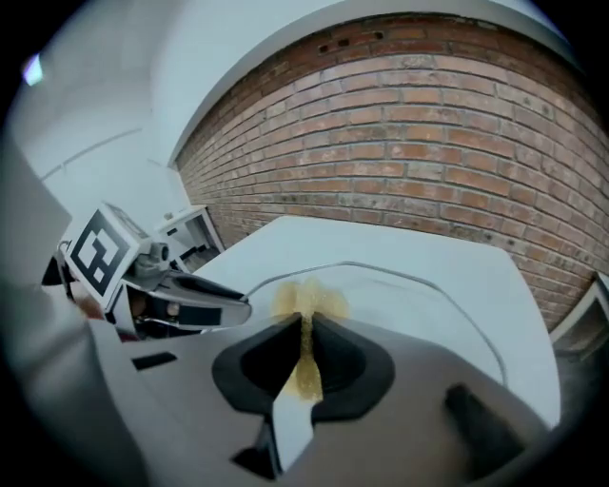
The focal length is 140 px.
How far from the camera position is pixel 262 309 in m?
0.234

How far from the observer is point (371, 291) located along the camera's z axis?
23.4 cm

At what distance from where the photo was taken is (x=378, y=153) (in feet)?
1.312

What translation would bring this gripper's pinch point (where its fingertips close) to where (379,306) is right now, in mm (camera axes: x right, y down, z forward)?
(122, 48, 100)

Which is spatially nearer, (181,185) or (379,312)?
(379,312)

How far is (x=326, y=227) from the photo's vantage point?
467 millimetres

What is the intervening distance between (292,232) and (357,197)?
28.2cm

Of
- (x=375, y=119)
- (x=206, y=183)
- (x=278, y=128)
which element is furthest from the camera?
(x=206, y=183)

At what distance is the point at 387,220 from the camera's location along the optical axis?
0.497m

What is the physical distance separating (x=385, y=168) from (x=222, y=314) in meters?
0.553

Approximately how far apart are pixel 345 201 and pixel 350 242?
0.248 m

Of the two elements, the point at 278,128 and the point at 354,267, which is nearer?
the point at 354,267

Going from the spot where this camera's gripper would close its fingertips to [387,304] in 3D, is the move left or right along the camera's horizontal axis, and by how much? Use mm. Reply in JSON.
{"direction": "right", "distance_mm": 137}

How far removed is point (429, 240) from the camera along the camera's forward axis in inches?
12.75

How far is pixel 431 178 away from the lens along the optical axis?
34.5 centimetres

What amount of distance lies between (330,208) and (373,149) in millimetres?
288

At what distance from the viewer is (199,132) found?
2.797 feet

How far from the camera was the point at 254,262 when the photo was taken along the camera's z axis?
1.183 ft

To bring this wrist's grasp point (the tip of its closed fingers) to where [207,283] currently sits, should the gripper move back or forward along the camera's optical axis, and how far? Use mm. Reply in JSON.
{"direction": "forward", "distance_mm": 59}

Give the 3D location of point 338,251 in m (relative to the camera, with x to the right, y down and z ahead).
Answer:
(0.077, 0.019, 0.351)

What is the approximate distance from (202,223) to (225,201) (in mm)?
1036

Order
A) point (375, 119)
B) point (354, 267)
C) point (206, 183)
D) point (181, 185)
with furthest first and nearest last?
point (181, 185)
point (206, 183)
point (375, 119)
point (354, 267)

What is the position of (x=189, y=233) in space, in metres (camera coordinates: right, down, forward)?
(-1.915, -0.168, 1.967)

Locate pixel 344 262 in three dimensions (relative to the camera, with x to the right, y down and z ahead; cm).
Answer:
(8.4, 4.1, 31.4)

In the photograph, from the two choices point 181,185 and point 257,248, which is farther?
point 181,185

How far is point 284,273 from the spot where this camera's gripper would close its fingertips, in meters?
0.209

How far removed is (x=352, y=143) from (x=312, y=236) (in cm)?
35.3
